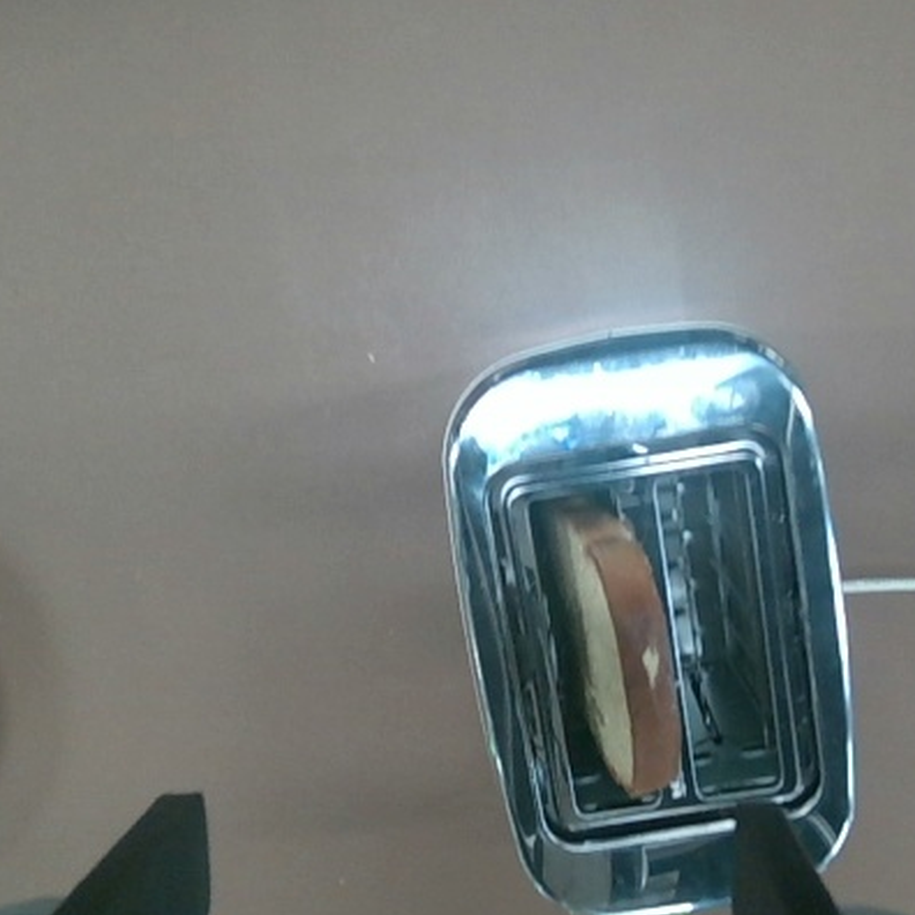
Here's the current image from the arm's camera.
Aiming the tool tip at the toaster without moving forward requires 0.047 m to the right and 0.079 m up.
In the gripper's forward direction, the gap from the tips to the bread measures 0.153 m.
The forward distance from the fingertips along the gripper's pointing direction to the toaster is 0.198 m.
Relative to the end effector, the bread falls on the right.
